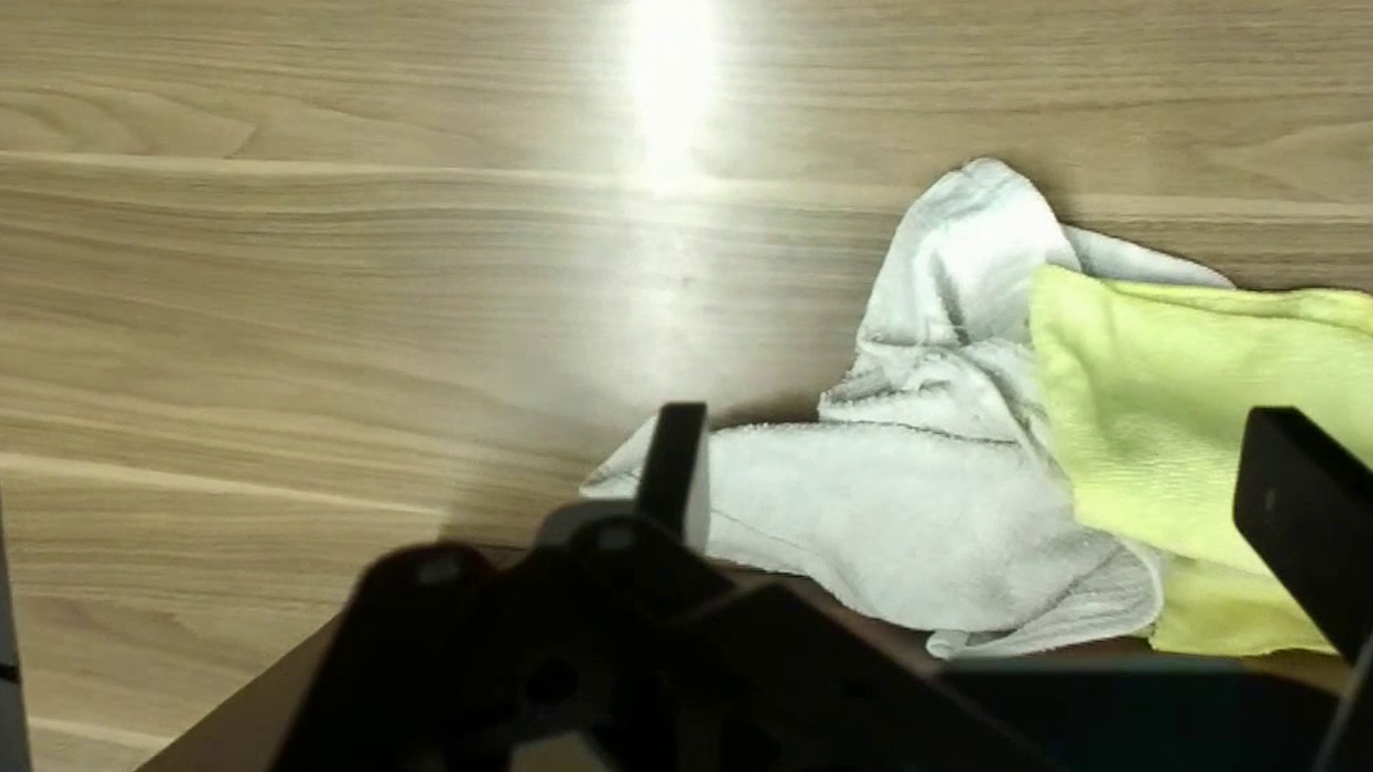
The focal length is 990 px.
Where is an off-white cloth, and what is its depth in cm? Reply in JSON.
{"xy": [897, 498], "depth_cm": 42.4}
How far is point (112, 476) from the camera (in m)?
0.559
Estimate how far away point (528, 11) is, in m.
0.466
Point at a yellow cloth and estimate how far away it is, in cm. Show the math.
Location: (1168, 356)
Endpoints: (1216, 653), (1246, 292)
Span in pixels = √((1246 - 1216)² + (653 - 292)²) = 362 px
Real span ≈ 15.0 cm
Distance = focal length · real span / span in pixels = 990 · 15.0 / 362 = 41.0 cm
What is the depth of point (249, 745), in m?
0.349
